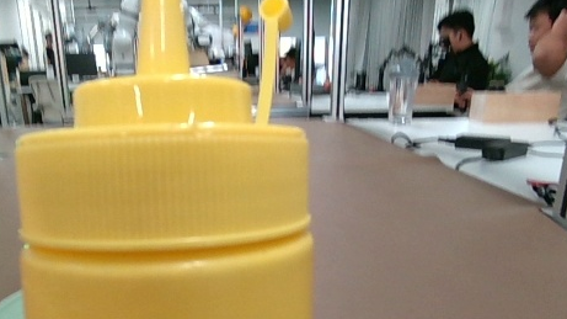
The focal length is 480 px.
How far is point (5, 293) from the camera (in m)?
0.407
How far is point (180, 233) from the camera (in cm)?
8.2
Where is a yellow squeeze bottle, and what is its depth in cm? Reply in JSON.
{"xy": [169, 249], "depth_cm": 8.1}
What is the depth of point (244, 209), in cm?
8.6
